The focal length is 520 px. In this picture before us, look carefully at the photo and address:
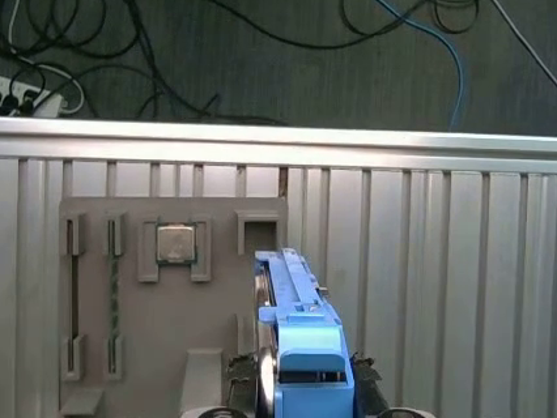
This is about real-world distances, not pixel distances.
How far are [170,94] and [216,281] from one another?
0.91m

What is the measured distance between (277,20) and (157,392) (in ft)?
3.48

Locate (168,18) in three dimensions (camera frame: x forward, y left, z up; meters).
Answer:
(1.280, 0.280, 0.481)

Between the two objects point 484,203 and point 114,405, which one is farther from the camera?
point 484,203

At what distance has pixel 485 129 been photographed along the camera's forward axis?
4.563 feet

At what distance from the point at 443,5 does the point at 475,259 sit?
1.05 m

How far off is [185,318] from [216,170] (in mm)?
140

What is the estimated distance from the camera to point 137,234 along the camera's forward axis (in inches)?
18.14

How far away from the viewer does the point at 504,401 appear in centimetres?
52.5

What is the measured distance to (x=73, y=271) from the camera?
1.501 feet

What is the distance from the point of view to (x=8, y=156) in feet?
1.52

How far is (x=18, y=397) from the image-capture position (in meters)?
0.48

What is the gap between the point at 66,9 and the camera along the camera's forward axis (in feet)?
4.12

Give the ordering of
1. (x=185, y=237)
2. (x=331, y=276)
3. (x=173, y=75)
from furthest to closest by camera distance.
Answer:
1. (x=173, y=75)
2. (x=331, y=276)
3. (x=185, y=237)

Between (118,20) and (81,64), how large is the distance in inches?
5.69

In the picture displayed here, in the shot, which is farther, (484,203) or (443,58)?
(443,58)

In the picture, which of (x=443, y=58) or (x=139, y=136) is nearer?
(x=139, y=136)

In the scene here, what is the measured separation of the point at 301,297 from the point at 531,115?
1.44 metres

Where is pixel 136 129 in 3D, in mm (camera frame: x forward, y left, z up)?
(472, 131, 73)

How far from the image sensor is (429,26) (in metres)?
1.35

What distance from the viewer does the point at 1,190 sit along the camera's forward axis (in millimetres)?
464

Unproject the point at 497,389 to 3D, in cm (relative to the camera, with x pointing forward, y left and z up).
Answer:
(52.4, -21.8, -18.0)

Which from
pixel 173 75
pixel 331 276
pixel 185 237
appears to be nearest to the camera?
pixel 185 237
